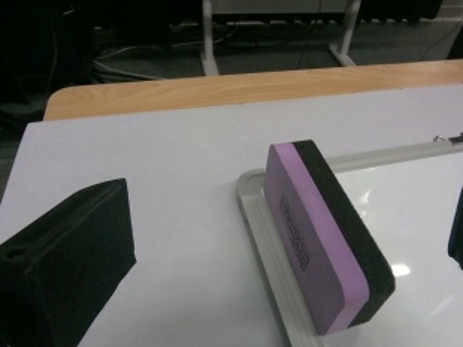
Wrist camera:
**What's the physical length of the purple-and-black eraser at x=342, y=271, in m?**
0.110 meters

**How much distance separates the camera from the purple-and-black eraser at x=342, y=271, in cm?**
14.8 centimeters

